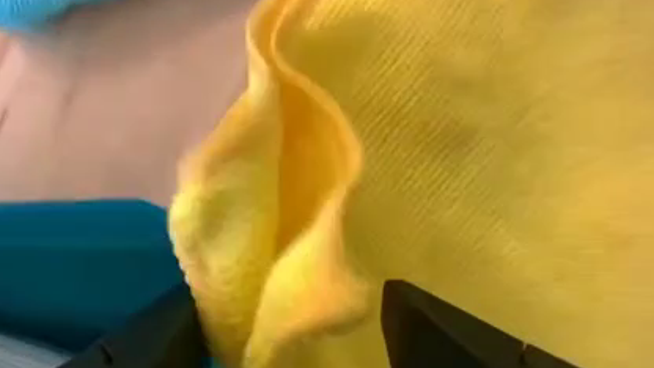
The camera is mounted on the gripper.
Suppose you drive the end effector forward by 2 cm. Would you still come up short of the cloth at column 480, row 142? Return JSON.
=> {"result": true}
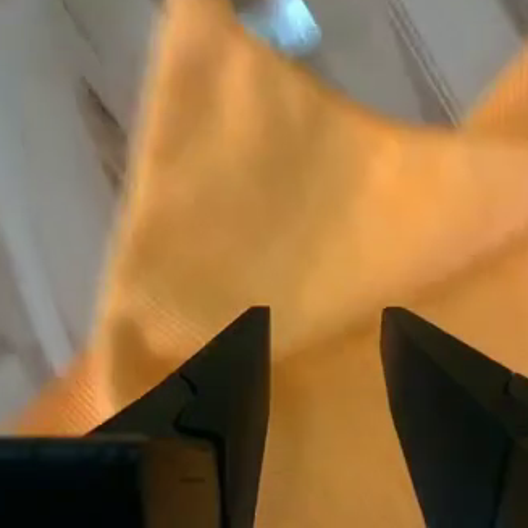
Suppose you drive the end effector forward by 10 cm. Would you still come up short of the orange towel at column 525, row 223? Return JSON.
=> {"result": false}
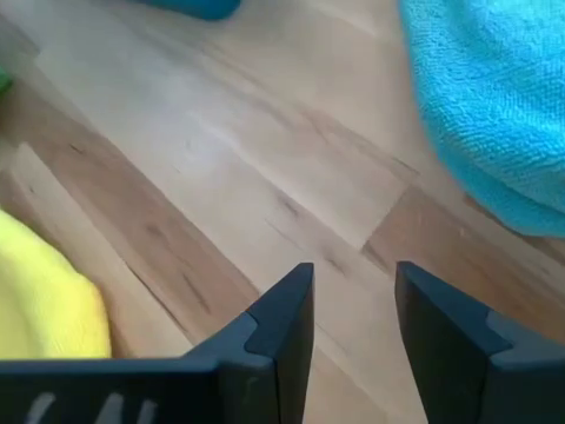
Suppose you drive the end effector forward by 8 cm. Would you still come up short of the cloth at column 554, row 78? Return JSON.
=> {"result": false}
